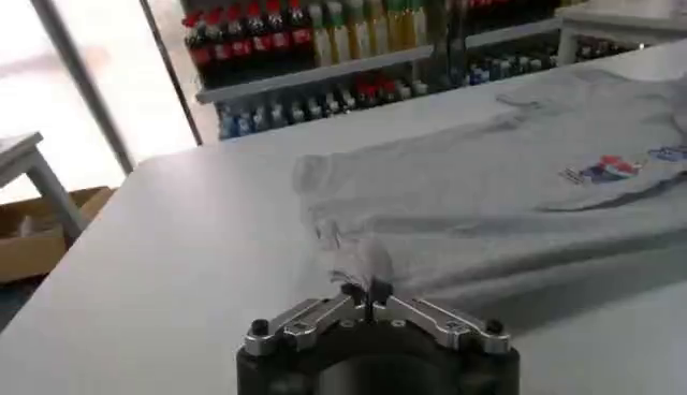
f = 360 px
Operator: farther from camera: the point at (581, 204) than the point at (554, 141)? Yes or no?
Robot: No.
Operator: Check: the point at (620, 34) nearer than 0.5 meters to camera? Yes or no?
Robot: No.
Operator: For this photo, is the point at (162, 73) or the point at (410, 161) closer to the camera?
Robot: point at (410, 161)
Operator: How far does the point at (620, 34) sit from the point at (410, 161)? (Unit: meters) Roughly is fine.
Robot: 1.02
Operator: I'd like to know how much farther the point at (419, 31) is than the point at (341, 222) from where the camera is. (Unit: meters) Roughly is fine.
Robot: 0.99
